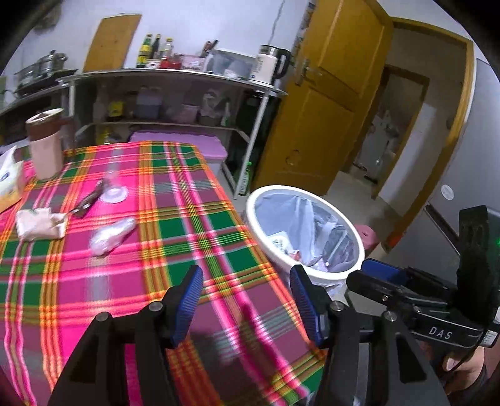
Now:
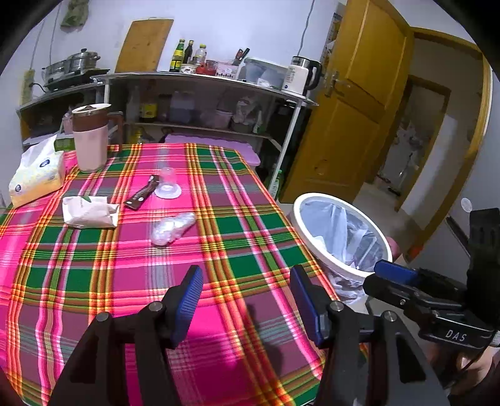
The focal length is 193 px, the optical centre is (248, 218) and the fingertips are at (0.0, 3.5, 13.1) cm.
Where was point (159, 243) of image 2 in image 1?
[97, 253]
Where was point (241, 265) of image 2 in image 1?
[180, 273]
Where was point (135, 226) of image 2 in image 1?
[79, 235]
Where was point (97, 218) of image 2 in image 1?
[45, 230]
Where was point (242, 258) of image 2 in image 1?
[182, 264]
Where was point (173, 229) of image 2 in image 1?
[110, 238]
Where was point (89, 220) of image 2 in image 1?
[39, 233]
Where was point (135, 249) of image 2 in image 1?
[77, 260]
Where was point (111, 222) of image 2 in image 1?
[57, 233]
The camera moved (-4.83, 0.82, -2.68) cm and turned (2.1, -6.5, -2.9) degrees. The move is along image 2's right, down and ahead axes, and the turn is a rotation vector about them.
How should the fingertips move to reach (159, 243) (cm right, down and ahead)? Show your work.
Match in image 1: (97, 253)
Lens distortion: too large to triangulate
Depth by eye: about 21.1 cm
Right of the camera: about -10.5 cm
Down from the camera: about 3.0 cm
Offset = (right, down, depth) - fingertips = (-10.5, 3.0, 21.1) - (0.0, 3.5, 13.1) = (-10.5, -0.5, 8.0) cm
Between the fingers? no
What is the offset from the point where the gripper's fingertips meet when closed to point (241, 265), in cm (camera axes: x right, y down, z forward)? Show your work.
Match in image 1: (180, 273)
Lens distortion: too large to triangulate
Depth by eye: about 23.4 cm
Right of the camera = (x - centre x) * depth / focal length = (241 - 248) * 23.4 / 193 = -0.8 cm
Down from the camera = (y - centre y) * depth / focal length = (265 - 218) * 23.4 / 193 = 5.7 cm
Offset = (right, down, depth) - fingertips = (-0.8, 5.7, 23.4) - (0.0, 3.5, 13.1) = (-0.8, 2.2, 10.3) cm
Between the fingers? no
